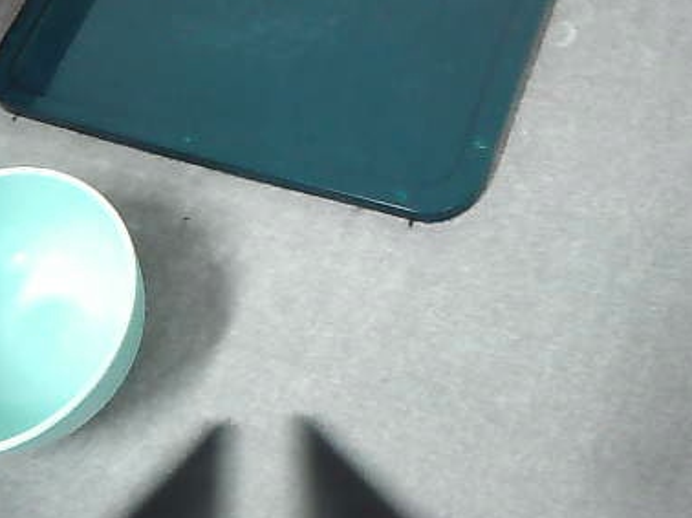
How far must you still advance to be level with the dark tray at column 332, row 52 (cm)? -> About 30.7 cm.
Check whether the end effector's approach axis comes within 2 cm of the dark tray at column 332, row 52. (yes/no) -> No.
